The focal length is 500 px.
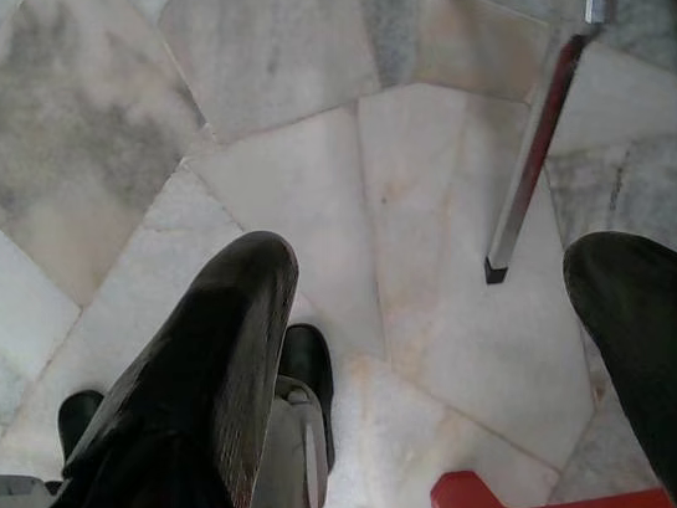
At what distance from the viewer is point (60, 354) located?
25.33 inches

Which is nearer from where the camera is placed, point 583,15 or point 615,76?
point 583,15

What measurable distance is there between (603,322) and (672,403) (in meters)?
0.019

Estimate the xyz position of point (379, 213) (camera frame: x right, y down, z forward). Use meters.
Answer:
(0.053, -0.053, 0.646)

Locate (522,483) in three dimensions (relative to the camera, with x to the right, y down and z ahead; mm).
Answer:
(230, 287, 626)

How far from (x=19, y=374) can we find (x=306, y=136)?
0.473 metres

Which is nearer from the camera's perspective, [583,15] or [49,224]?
[583,15]

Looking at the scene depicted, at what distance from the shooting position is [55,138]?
660 mm

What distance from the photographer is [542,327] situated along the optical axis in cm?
63.5

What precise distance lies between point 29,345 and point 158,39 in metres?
0.432

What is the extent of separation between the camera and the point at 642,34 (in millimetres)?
657

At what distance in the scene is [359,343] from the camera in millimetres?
640

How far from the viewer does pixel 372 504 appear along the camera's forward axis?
632 millimetres

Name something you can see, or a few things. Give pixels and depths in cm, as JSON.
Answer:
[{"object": "marble floor", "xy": [116, 106], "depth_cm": 66.0}]

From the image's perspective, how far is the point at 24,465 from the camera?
0.638 m

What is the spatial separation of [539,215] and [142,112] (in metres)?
0.540

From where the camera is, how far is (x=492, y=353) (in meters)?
0.635
